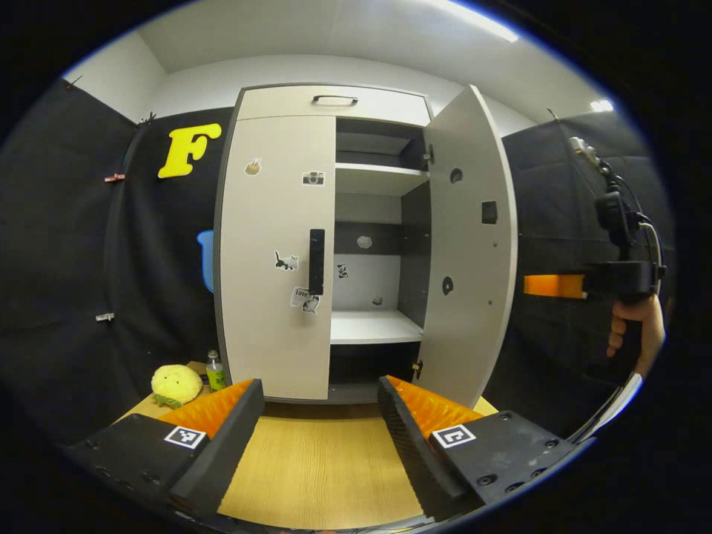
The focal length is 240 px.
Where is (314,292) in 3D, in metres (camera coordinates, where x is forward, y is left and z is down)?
(0.464, 0.081, 0.058)

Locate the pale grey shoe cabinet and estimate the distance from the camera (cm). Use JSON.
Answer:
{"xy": [332, 104], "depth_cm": 47.1}

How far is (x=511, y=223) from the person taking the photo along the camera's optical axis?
10.89 inches

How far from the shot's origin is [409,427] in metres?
0.082

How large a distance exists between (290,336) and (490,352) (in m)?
0.411

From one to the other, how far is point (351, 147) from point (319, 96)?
0.903 ft

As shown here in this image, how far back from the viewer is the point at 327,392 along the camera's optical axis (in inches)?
20.87

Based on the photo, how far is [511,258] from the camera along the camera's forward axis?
0.926ft

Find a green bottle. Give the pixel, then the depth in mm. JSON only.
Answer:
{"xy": [215, 371], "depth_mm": 575}

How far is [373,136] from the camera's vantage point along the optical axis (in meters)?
0.625

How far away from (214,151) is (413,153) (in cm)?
79.8

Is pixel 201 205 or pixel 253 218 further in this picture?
pixel 201 205

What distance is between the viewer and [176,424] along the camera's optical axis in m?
0.059

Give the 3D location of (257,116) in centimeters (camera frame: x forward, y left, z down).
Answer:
(44.3, 22.6, -43.5)

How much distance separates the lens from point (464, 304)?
400mm

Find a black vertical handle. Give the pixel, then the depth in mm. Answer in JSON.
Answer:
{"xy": [317, 261], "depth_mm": 457}

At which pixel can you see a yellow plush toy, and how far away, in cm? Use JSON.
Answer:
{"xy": [176, 384], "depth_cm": 51.1}

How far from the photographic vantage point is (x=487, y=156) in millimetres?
300

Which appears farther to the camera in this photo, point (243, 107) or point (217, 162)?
point (217, 162)

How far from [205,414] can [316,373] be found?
0.492 metres

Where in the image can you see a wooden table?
(321, 467)

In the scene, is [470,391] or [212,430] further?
[470,391]
